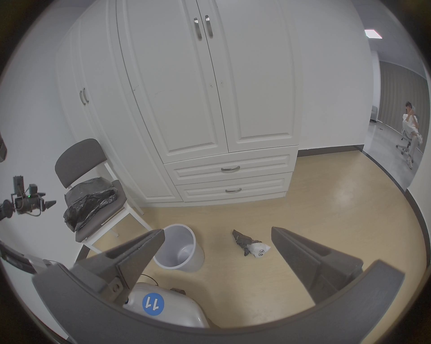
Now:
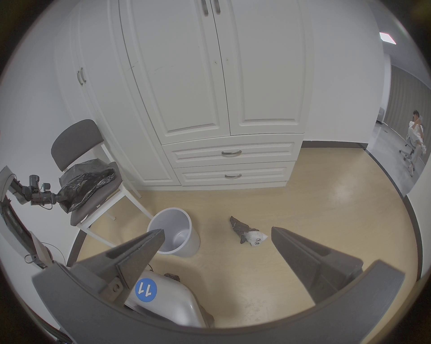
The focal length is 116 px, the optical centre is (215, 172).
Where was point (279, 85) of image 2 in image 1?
[271, 102]
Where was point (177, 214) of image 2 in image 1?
[180, 230]
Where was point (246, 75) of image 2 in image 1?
[240, 96]
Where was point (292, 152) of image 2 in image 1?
[288, 164]
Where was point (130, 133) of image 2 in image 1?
[133, 152]
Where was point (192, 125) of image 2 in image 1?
[192, 145]
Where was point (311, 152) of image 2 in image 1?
[308, 160]
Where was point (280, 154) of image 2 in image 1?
[277, 167]
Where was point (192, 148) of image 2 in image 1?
[193, 166]
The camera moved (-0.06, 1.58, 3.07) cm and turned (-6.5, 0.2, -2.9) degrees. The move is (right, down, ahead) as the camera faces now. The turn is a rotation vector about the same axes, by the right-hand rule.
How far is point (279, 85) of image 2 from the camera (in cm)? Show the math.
Same point in image 1: (271, 102)
Lens distortion: too large to triangulate
Depth: about 37.5 cm
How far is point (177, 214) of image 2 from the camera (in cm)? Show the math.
Same point in image 1: (180, 230)
Lens distortion: too large to triangulate
Depth: about 57.1 cm
